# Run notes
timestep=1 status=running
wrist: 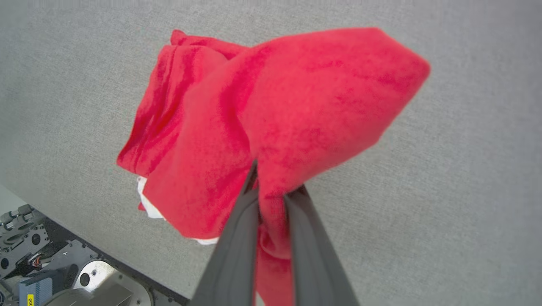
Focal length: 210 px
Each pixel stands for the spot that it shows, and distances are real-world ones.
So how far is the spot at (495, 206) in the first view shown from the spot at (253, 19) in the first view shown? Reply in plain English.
Taking depth into account, the spot at (495, 206) in the first view shown and the spot at (253, 19) in the first view shown are 12.8 inches apart.
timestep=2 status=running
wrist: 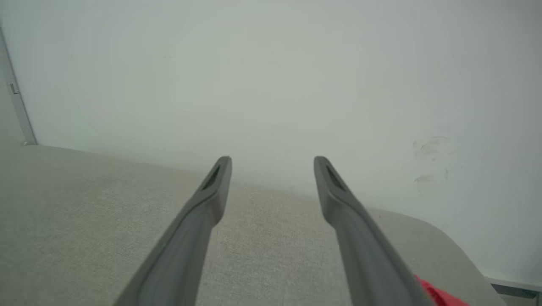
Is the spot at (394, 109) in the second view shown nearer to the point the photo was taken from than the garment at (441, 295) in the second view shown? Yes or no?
No
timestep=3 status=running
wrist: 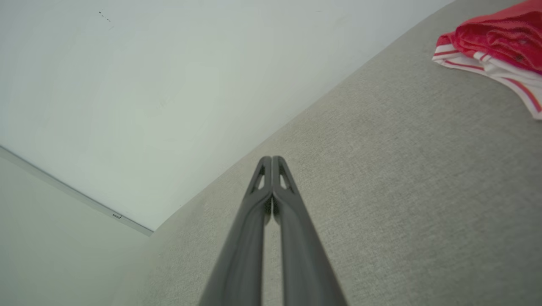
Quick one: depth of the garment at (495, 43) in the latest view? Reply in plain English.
Looking through the camera, the garment at (495, 43) in the latest view is about 7.0 inches away.
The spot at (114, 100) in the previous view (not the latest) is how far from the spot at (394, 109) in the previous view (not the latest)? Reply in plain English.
The spot at (394, 109) in the previous view (not the latest) and the spot at (114, 100) in the previous view (not the latest) sit about 32.7 inches from each other.
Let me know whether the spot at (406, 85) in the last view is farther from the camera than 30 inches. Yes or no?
No
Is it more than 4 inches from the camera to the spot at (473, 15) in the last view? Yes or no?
Yes
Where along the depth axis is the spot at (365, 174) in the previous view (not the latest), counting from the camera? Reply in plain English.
The spot at (365, 174) in the previous view (not the latest) has a depth from the camera of 23.0 inches.
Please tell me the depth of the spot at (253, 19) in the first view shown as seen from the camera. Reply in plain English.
The distance from the camera to the spot at (253, 19) in the first view shown is 9.2 inches.
